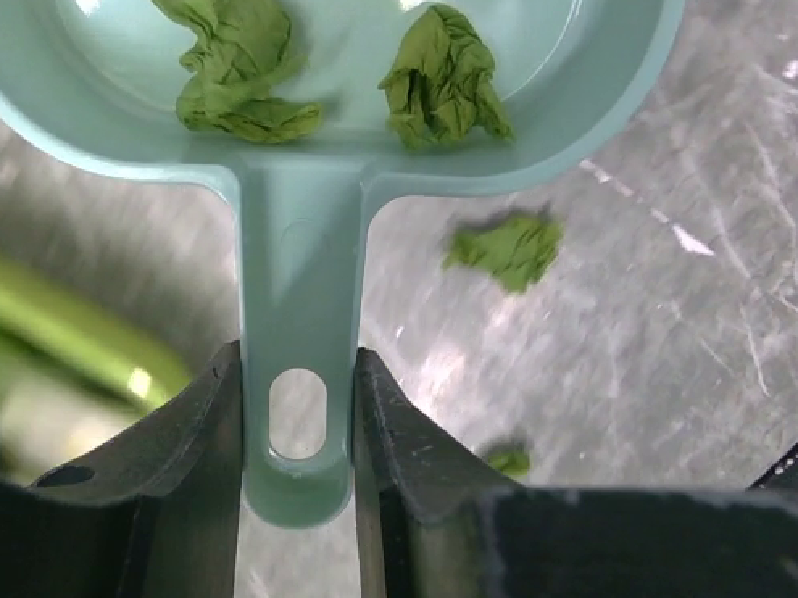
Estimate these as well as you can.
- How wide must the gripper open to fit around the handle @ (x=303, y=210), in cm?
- Around 2.5 centimeters, I'd say.
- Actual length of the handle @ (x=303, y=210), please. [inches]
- close to 3.3 inches
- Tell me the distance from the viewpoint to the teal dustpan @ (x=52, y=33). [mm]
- Looks like 137 millimeters.
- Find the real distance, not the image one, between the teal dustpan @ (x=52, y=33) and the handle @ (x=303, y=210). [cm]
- 6.9 centimeters
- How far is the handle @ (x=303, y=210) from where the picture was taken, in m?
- It's roughly 0.132 meters from the lens.
